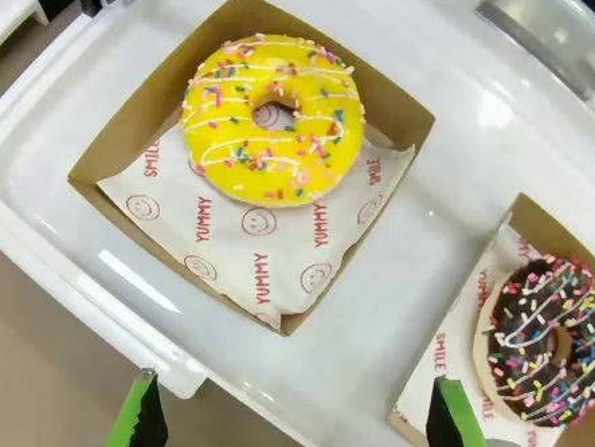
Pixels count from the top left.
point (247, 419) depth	236 millimeters.
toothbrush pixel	Not found.
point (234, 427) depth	234 millimeters.
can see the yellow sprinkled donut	1.
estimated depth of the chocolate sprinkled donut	226 millimeters.
